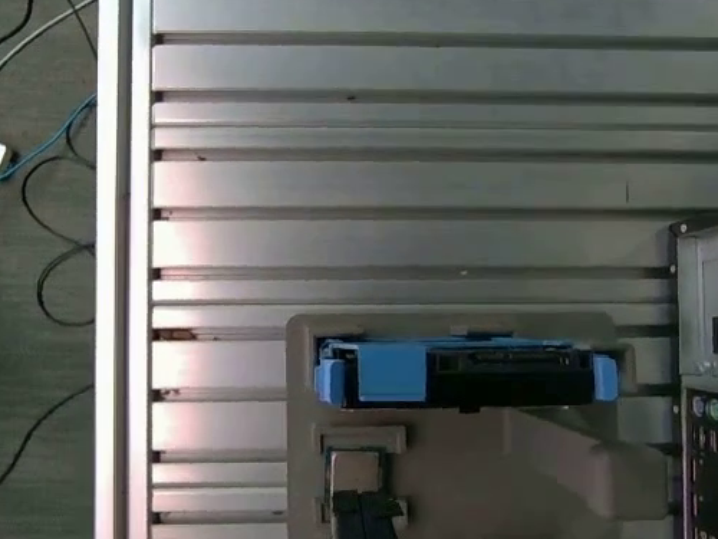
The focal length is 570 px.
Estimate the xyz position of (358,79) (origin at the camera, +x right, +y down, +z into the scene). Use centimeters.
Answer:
(-0.1, -12.9, 39.6)

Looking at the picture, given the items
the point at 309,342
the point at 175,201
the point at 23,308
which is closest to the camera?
the point at 309,342

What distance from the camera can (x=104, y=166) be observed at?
0.374 meters

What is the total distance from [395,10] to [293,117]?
0.103 m

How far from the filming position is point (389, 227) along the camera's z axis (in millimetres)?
388

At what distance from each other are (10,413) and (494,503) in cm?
113.3

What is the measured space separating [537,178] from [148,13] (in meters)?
0.288

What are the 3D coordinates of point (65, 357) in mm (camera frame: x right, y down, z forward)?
(-621, 185, 1157)

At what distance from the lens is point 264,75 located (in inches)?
15.39

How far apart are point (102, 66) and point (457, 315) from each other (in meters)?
0.292

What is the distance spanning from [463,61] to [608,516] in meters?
0.299

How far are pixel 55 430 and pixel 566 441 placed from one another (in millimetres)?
1164

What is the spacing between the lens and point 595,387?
0.224m

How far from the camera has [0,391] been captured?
1.138 meters

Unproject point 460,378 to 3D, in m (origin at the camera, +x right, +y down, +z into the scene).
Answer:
(0.040, 0.043, 0.225)

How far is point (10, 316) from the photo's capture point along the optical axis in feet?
3.787

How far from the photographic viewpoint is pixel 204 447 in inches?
14.33

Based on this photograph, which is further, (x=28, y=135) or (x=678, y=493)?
(x=28, y=135)

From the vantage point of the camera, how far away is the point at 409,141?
0.395 m

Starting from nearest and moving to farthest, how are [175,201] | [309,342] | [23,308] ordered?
[309,342] → [175,201] → [23,308]

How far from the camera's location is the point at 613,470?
0.780 feet

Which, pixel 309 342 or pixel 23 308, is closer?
pixel 309 342

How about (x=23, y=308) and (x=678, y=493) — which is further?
(x=23, y=308)
